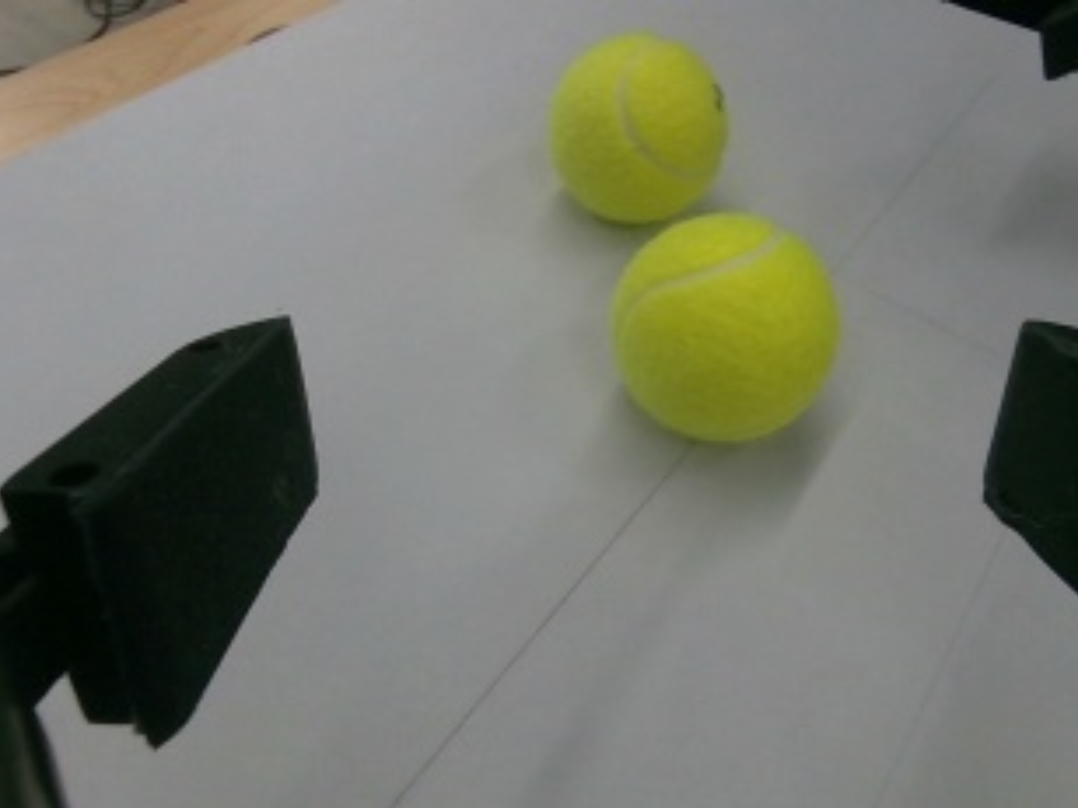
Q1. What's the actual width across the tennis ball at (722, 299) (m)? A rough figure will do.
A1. Approx. 0.06 meters.

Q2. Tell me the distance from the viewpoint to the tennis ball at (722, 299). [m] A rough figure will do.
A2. Approx. 0.20 meters.

